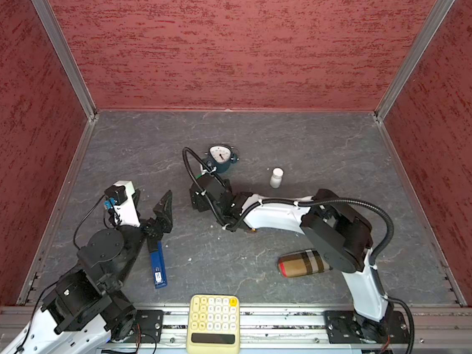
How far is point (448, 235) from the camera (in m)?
0.909
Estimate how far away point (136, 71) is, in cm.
112.1
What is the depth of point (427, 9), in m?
0.936
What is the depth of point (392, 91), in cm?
116.4
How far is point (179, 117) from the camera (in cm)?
122.5
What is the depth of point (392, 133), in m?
1.213
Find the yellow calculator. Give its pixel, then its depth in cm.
(213, 323), 74.3 cm
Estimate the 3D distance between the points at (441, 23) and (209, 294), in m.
1.054
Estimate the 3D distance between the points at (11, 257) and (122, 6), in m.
0.780
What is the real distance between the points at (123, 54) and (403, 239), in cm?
108.9
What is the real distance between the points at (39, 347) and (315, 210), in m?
0.506
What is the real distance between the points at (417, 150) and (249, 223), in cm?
73.0
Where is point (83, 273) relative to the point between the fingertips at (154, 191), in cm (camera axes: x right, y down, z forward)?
-9.4, 12.3, -14.8
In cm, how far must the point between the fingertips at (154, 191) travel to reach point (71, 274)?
22.7
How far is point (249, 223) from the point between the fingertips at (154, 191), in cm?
22.9
